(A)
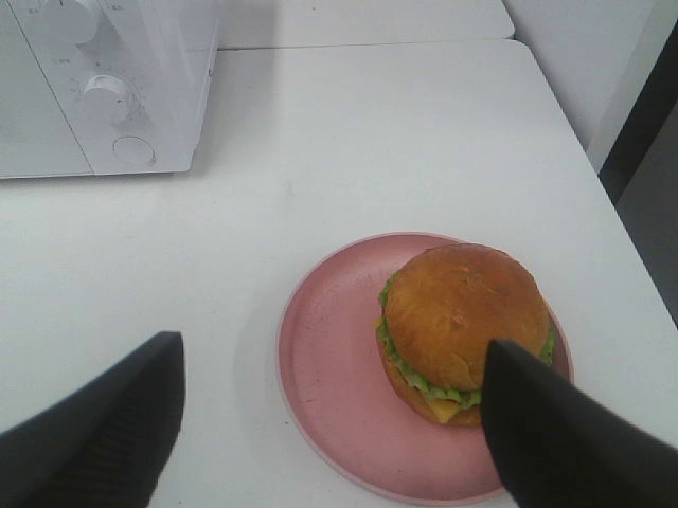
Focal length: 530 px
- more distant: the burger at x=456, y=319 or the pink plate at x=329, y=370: pink plate
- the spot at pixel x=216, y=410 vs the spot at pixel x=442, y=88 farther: spot at pixel x=442, y=88
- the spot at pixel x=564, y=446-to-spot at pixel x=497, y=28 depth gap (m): 0.616
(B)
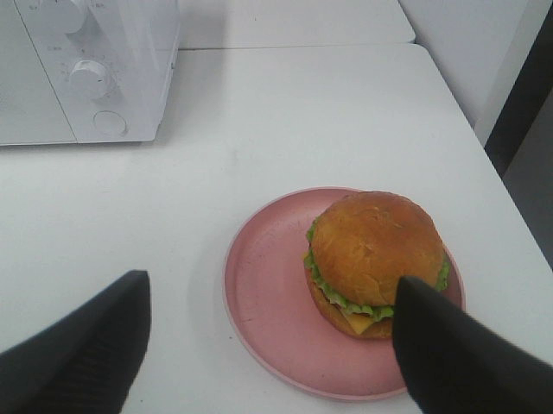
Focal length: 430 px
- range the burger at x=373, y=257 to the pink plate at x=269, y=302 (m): 0.122
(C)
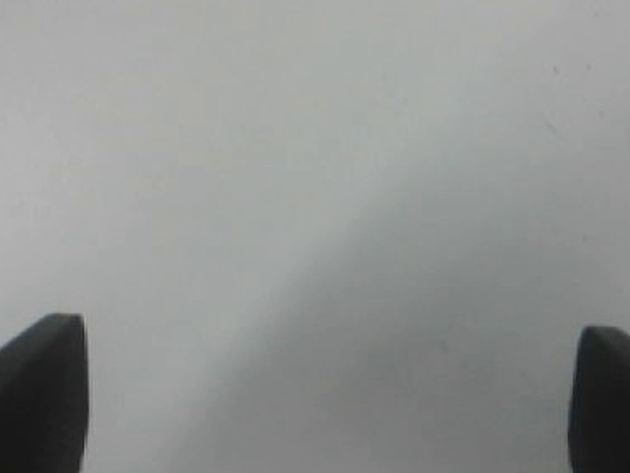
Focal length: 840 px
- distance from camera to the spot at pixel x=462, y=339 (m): 0.276
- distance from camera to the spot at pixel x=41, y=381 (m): 0.099
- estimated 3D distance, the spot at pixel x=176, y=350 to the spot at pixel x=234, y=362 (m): 0.018
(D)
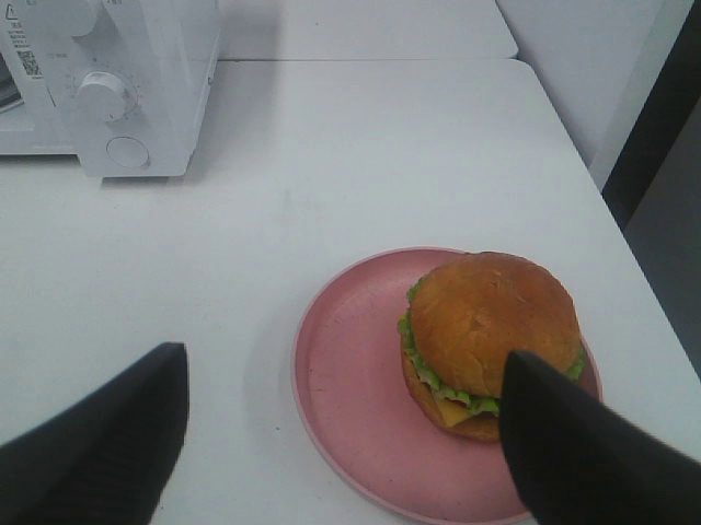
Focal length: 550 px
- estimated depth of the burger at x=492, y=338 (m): 0.310
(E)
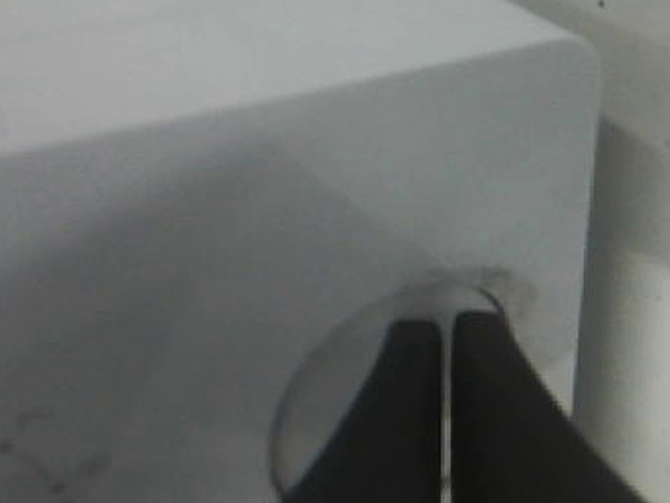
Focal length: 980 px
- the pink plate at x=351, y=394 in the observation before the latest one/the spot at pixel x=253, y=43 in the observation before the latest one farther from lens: spot at pixel x=253, y=43 in the observation before the latest one
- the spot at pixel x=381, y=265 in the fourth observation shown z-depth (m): 0.439
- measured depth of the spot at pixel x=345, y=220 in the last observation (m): 0.106
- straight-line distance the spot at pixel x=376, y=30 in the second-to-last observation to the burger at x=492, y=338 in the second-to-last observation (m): 0.566
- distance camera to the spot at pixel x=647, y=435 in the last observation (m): 0.150
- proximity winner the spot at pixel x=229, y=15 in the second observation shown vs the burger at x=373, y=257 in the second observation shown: burger at x=373, y=257 in the second observation shown
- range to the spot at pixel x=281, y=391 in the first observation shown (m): 0.368
